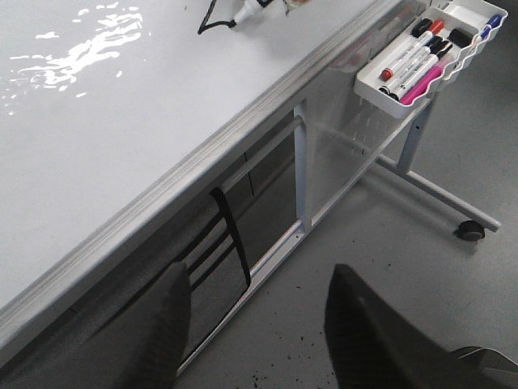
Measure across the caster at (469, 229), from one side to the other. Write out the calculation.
True size ≈ 5.6 cm
Opposite edges: (469, 220), (469, 241)
Apparent size = 241 − 220 = 21 px
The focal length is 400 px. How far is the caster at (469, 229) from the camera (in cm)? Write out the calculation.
Distance = focal length × true size ÷ apparent size = 400 × 5.6 ÷ 21 = 106.7 cm
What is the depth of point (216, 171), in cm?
32.5
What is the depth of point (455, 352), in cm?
94.2
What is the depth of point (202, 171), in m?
0.30
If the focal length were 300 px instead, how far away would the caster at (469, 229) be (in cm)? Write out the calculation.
Distance = focal length × true size ÷ apparent size = 300 × 5.6 ÷ 21 = 80.0 cm
